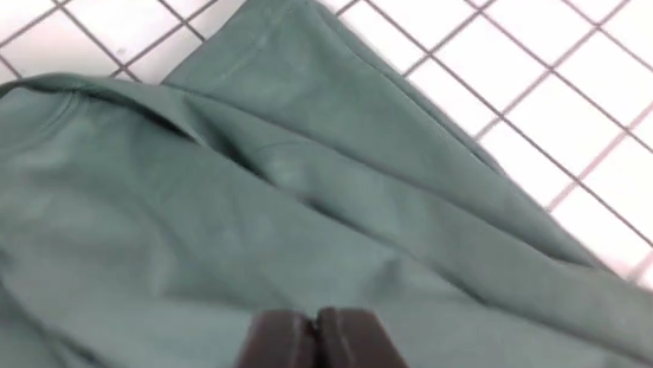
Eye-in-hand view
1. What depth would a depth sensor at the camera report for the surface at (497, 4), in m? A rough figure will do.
0.56 m.
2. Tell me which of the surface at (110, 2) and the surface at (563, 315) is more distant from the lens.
The surface at (110, 2).
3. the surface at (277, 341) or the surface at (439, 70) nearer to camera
The surface at (277, 341).
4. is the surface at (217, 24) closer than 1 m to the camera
Yes.
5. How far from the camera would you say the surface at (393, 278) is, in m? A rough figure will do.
0.45 m.
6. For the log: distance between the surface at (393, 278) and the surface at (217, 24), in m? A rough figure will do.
0.16 m.
